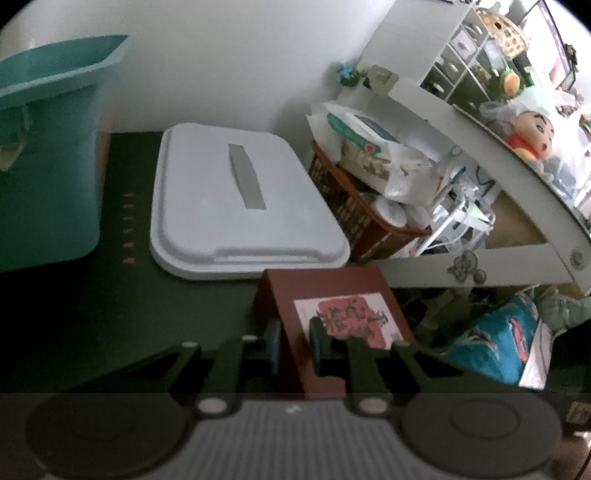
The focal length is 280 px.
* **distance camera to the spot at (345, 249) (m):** 0.284
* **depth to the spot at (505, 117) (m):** 0.280
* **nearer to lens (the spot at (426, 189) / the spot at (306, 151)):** spot at (426, 189)
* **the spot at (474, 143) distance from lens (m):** 0.238
